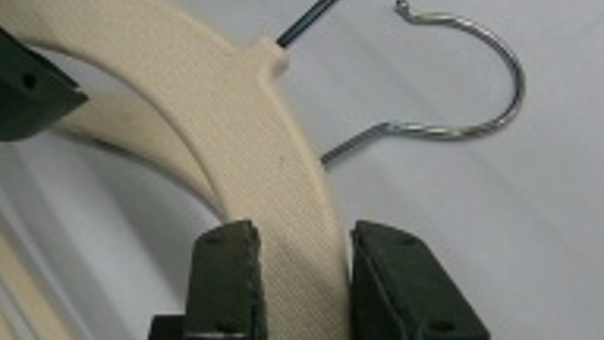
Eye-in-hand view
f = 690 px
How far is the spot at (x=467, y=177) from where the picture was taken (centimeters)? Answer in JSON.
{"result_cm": 18.1}

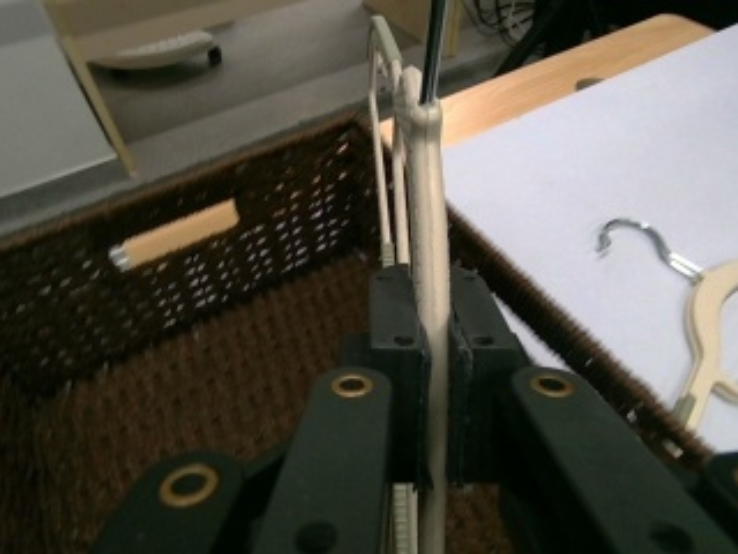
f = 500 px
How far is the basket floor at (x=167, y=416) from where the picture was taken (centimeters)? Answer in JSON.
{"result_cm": 31.5}

